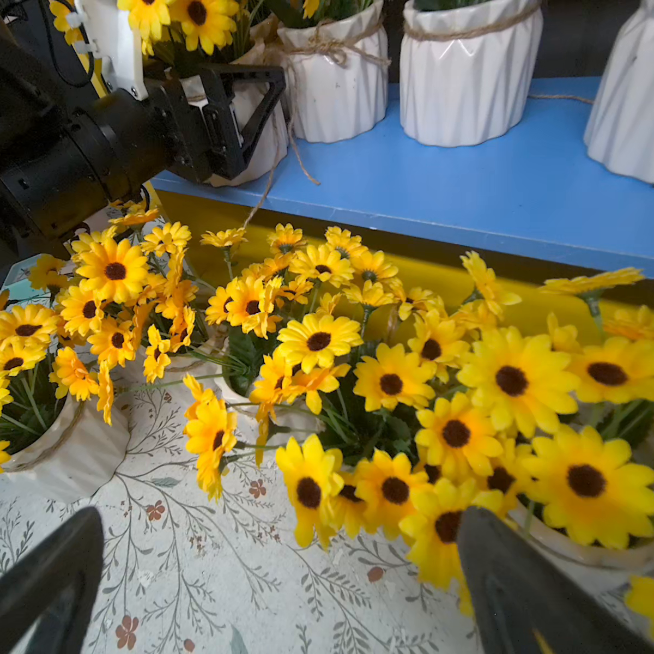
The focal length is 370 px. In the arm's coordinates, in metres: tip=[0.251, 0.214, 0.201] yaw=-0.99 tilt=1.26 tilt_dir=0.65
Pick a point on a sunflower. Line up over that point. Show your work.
Sunflower: at (515, 373)
Spot straight below the gripper: (356, 637)
Error right in the picture: about 0.084 m
Error up in the picture: about 0.056 m
Picture right, in the arm's axes = (cos(yaw), sin(yaw)) = (cos(-0.99), sin(-0.99)) = (0.549, -0.836)
Picture up, in the arm's axes = (-sin(yaw), cos(yaw)) = (0.836, 0.549)
Move = error right * picture right + error up * picture up = 0.084 * (0.549, -0.836) + 0.056 * (0.836, 0.549) = (0.093, -0.039) m
New position = tip + move = (0.251, 0.214) + (0.093, -0.039) = (0.344, 0.175) m
Length of the move = sqrt(0.093^2 + (-0.039)^2) = 0.101 m
Lined up before the move (within 0.02 m)? 0.101 >= 0.02, so no
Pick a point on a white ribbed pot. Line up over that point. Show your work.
White ribbed pot: at (464, 78)
Spot straight below the gripper: (356, 637)
Error right in the picture: about 0.122 m
Error up in the picture: about 0.252 m
Picture right, in the arm's axes = (cos(yaw), sin(yaw)) = (cos(-0.99), sin(-0.99)) = (0.549, -0.836)
Picture up, in the arm's axes = (-sin(yaw), cos(yaw)) = (0.836, 0.549)
Move = error right * picture right + error up * picture up = 0.122 * (0.549, -0.836) + 0.252 * (0.836, 0.549) = (0.278, 0.036) m
New position = tip + move = (0.251, 0.214) + (0.278, 0.036) = (0.529, 0.250) m
Length of the move = sqrt(0.278^2 + 0.036^2) = 0.280 m
Lined up before the move (within 0.02 m)? 0.280 >= 0.02, so no
